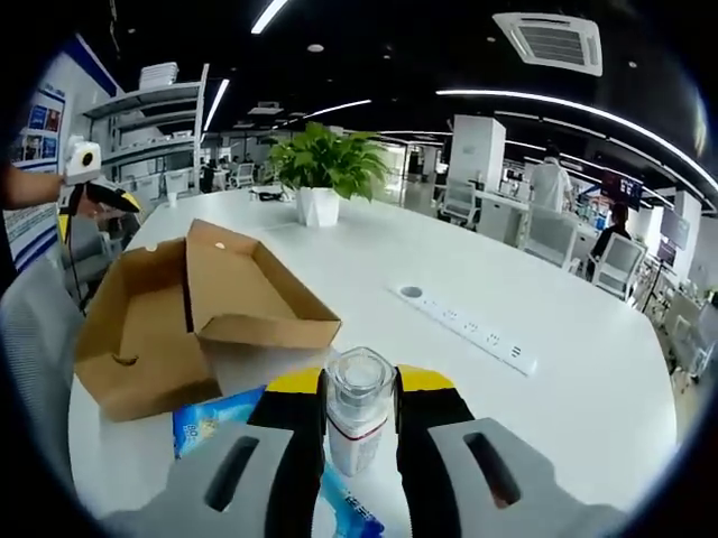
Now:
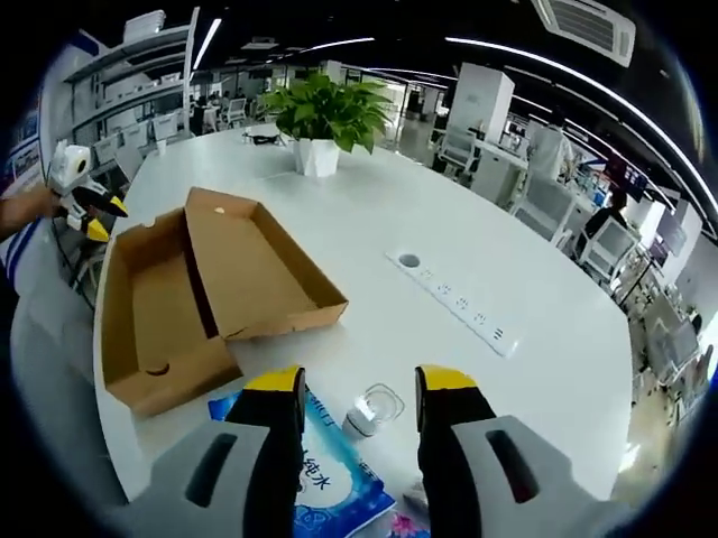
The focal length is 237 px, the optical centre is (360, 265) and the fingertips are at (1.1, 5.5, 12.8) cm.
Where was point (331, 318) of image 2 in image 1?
[323, 341]
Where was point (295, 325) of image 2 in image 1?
[282, 341]
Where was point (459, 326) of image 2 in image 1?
[470, 348]
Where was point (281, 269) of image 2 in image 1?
[274, 297]
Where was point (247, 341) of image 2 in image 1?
[229, 352]
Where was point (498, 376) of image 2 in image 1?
[520, 394]
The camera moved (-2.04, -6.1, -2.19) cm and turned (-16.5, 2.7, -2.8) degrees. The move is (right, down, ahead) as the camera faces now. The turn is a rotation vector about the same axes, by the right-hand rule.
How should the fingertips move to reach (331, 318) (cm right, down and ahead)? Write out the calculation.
Same point in image 1: (323, 341)
Lens distortion: small
Without the rotation = (323, 341) rotated by (16.5, -2.7, 2.8) degrees = (312, 269)
Shift in y = 269 − 318 = -49 px
Pixels from centre = 269 − 265 = 4 px
Depth = (focal length × move down − pixels from centre × move ahead) / shift = (237 × (-6.1) − 4 × (-2.19)) / (-49) = (-1445.7 − (-8.76)) / (-49) = -1436.94 / (-49) = 29.3 cm
Right of the camera ≈ -3.7 cm
Down from the camera ≈ 6.8 cm
Offset = (right, down, depth) − fingertips = (-3.7, 6.8, 29.3) − (1.1, 5.5, 12.8) = (-4.8, 1.3, 16.5) cm
Between the fingers? no
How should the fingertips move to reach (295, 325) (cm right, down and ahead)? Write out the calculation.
Same point in image 1: (282, 341)
Lens distortion: small
Without the rotation = (282, 341) rotated by (16.5, -2.7, 2.8) degrees = (271, 267)
Shift in y = 267 − 325 = -58 px
Pixels from centre = 267 − 265 = 2 px
Depth = (focal length × move down − pixels from centre × move ahead) / shift = (237 × (-6.1) − 2 × (-2.19)) / (-58) = (-1445.7 − (-4.38)) / (-58) = -1441.32 / (-58) = 24.9 cm
Right of the camera ≈ -7.2 cm
Down from the camera ≈ 6.7 cm
Offset = (right, down, depth) − fingertips = (-7.2, 6.7, 24.9) − (1.1, 5.5, 12.8) = (-8.3, 1.2, 12.1) cm
Between the fingers? no
